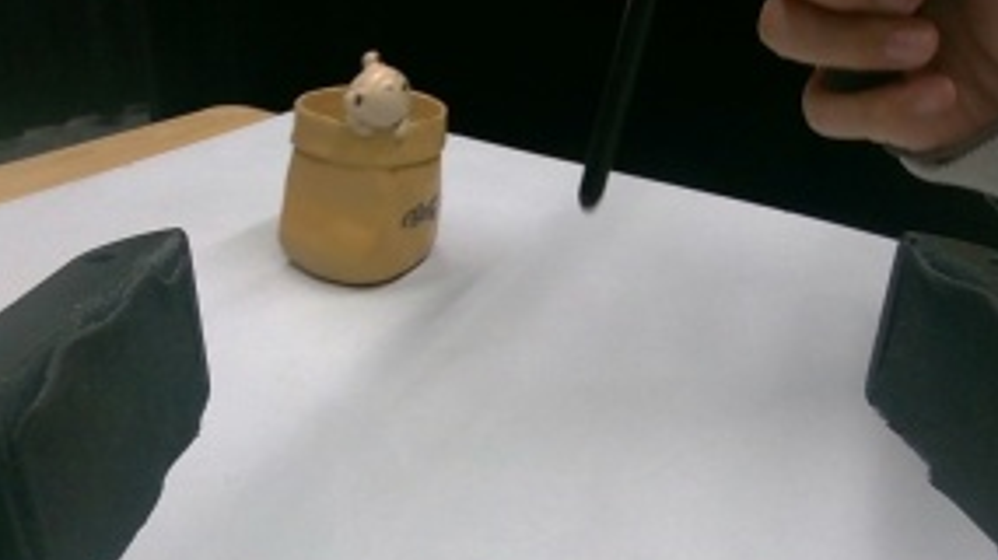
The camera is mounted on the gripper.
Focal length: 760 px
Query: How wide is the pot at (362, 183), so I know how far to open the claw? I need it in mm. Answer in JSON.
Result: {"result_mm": 71}
